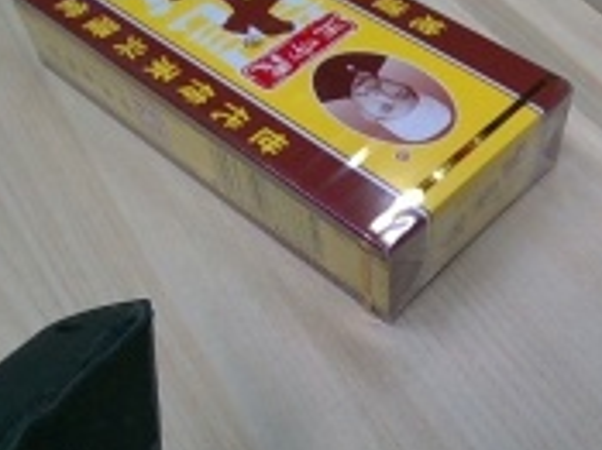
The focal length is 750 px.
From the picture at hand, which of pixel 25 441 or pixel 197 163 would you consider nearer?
pixel 25 441

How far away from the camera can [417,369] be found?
14.2 cm

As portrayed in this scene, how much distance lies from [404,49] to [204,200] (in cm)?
5.6

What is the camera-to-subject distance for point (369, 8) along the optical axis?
0.557 ft

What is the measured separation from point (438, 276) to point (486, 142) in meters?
0.031

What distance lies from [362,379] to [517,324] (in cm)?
3.3

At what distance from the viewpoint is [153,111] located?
0.557ft

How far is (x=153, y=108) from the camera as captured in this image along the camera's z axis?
0.550 ft

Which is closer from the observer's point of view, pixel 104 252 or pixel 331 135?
pixel 331 135

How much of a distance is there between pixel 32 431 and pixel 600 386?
4.14 inches

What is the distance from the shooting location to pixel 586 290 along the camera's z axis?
148 mm

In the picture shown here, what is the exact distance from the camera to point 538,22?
0.202 metres

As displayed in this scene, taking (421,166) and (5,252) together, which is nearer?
(421,166)

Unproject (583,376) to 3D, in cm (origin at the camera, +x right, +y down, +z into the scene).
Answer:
(5.4, 2.9, 13.6)

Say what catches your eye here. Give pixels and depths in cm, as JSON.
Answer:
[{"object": "box", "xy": [287, 80], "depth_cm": 15.7}]

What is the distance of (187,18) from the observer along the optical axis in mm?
174

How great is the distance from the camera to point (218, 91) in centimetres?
15.8

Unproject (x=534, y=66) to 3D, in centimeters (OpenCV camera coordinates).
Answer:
(4.9, -3.3, 15.2)
